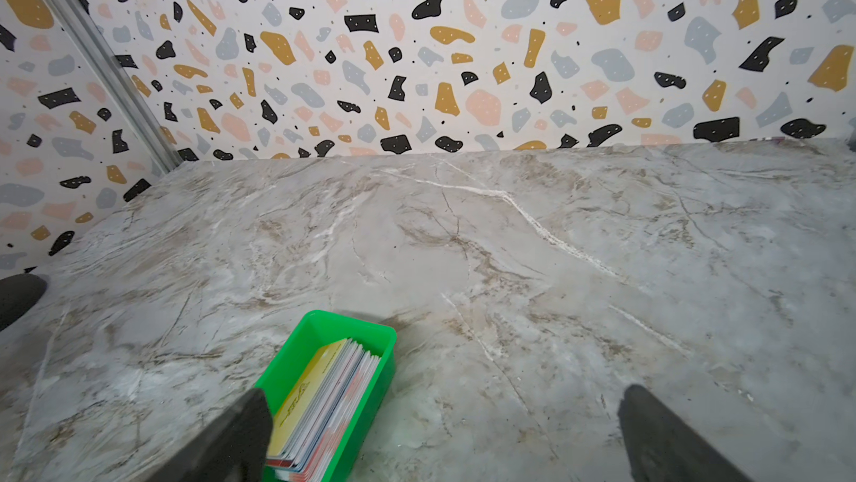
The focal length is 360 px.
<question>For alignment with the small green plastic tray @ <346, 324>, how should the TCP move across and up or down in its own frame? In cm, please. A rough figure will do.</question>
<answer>left 9 / down 14</answer>
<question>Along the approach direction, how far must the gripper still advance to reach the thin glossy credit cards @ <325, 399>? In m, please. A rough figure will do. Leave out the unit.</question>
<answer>0.11</answer>
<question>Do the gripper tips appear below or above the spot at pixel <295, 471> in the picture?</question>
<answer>above</answer>
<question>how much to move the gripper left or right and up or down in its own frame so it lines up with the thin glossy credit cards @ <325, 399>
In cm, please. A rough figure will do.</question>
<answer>left 9 / down 15</answer>
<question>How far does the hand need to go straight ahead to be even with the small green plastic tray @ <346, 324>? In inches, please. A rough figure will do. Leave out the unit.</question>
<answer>7</answer>
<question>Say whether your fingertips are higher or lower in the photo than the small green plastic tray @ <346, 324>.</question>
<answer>lower</answer>
